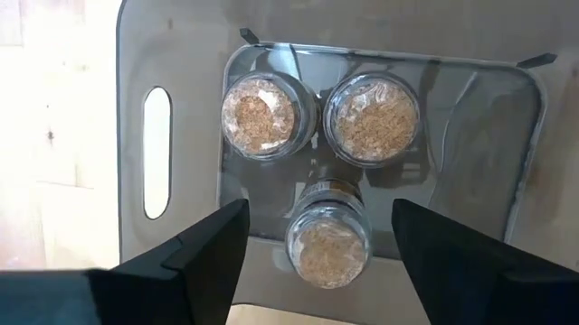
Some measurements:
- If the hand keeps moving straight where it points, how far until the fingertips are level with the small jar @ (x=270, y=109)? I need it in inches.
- About 0.7 in.
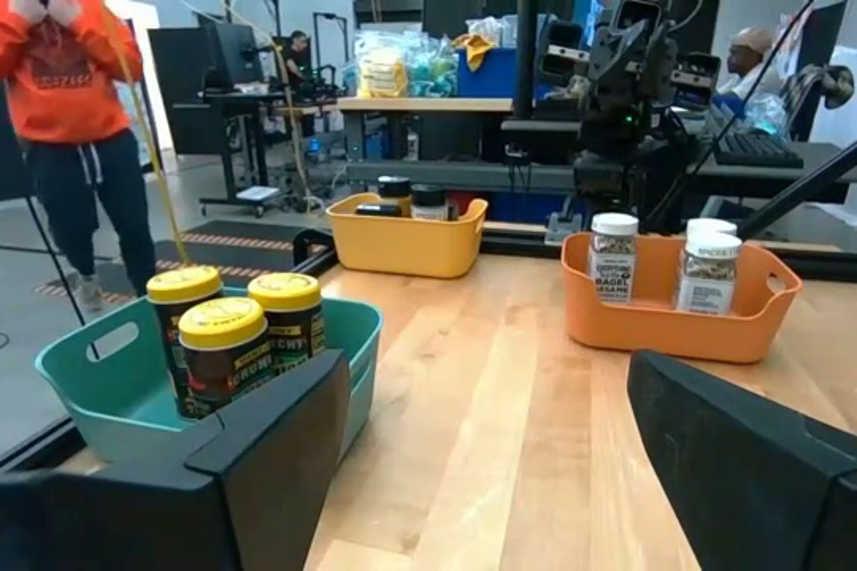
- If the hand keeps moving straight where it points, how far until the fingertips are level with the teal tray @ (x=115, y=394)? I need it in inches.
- About 9.1 in.
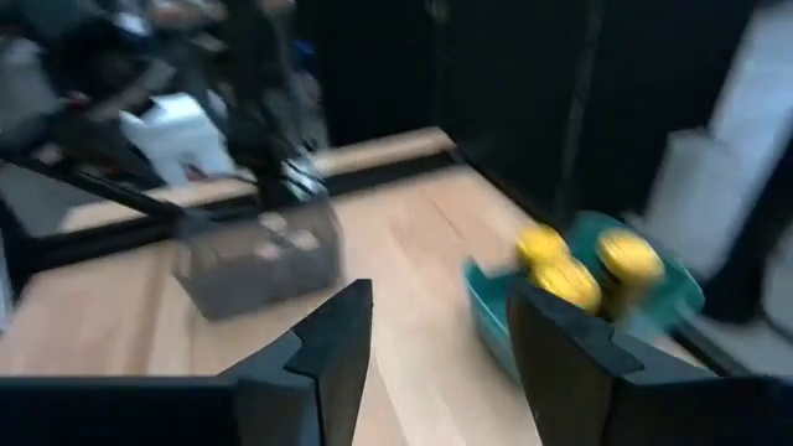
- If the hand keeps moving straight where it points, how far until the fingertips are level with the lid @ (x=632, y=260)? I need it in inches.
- About 9.3 in.
